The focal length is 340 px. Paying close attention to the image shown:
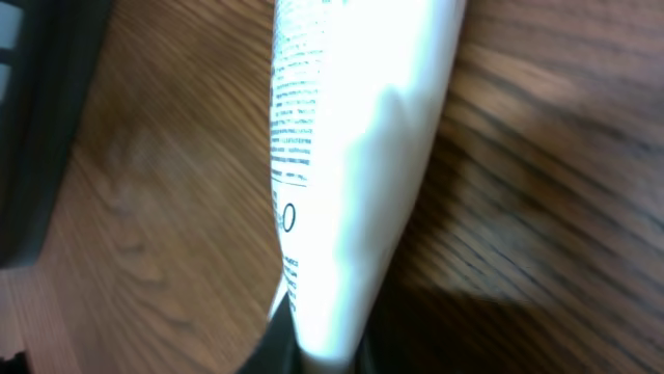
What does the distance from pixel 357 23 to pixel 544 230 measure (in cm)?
7.2

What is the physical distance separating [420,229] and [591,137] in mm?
51

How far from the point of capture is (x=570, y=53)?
0.089 metres

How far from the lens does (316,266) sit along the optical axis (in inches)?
2.65

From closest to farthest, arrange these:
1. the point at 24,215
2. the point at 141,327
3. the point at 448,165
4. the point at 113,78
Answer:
the point at 448,165 → the point at 141,327 → the point at 113,78 → the point at 24,215

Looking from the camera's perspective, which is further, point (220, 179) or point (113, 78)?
point (113, 78)

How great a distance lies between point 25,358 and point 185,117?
286 mm

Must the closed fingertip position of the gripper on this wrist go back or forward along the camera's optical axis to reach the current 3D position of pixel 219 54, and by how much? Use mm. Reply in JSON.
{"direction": "forward", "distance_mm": 77}

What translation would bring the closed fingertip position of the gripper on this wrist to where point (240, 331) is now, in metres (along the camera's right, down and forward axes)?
(-0.040, 0.031, 0.055)

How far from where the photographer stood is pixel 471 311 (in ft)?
0.323

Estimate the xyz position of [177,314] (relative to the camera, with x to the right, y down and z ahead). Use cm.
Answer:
(-8.0, 6.8, 17.7)

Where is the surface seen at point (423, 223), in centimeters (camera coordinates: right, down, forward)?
(3.0, 1.2, 10.8)

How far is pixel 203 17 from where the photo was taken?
181 mm

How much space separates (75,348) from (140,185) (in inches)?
5.52

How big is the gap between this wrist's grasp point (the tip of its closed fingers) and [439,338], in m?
0.037

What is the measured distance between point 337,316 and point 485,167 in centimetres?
6.4

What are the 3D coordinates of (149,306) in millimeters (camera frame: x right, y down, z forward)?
(-103, 70, 192)

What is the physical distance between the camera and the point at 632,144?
81 mm

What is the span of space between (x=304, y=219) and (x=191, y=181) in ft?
0.409

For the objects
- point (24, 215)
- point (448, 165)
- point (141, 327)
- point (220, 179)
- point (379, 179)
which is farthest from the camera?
point (24, 215)

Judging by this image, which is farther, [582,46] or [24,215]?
[24,215]

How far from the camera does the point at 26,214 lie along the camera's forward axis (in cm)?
27.5

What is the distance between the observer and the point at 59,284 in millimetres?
264

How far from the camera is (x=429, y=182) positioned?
0.354ft

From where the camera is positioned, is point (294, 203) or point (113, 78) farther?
point (113, 78)

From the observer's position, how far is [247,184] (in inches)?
6.05

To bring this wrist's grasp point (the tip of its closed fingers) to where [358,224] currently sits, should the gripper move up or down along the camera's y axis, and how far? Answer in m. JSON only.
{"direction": "up", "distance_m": 0.027}
